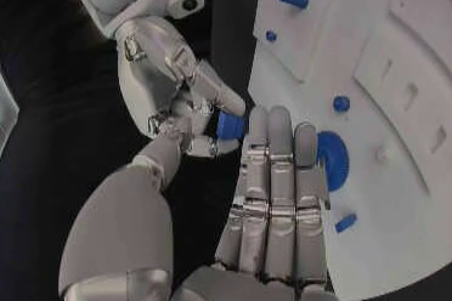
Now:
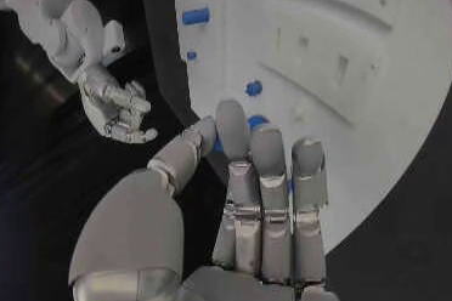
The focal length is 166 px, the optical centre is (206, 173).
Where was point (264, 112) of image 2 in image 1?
[343, 133]
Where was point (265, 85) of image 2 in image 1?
[354, 108]
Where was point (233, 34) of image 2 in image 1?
[332, 37]
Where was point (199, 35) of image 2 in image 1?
[287, 19]
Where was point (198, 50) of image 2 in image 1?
[280, 34]
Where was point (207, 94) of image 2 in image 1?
[276, 83]
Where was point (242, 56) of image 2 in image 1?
[336, 64]
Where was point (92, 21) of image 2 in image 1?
out of view
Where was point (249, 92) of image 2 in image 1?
[337, 108]
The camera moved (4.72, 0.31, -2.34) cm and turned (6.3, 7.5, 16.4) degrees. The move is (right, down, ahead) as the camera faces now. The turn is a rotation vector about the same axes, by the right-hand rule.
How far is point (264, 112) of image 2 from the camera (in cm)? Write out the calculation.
Match in image 1: (343, 133)
Lens distortion: too large to triangulate
Depth: about 19.0 cm
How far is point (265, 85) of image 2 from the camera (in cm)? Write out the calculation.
Match in image 1: (354, 108)
Lens distortion: too large to triangulate
Depth: about 16.9 cm
